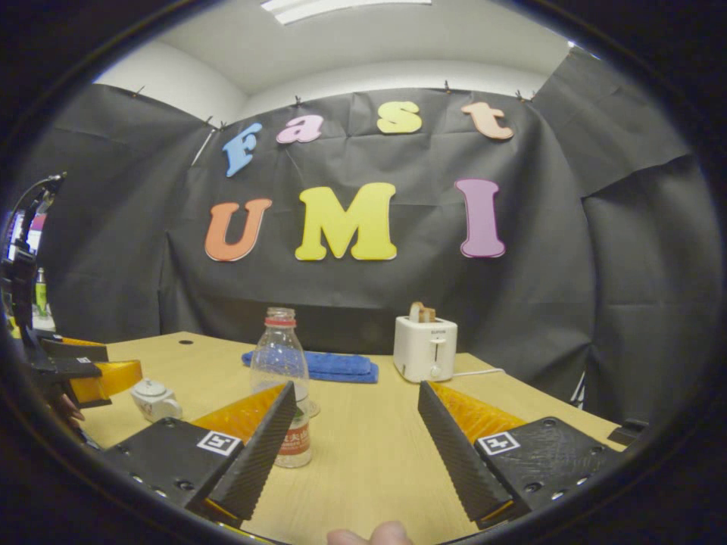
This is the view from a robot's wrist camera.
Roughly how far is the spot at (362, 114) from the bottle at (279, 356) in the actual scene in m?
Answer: 1.172 m
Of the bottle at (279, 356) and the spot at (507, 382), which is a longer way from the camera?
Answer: The spot at (507, 382)
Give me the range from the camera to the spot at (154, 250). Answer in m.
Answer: 0.810 m
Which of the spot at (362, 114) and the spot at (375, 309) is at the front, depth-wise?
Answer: The spot at (375, 309)
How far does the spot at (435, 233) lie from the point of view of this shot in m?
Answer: 0.788 m
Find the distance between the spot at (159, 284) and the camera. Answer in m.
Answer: 0.830 m
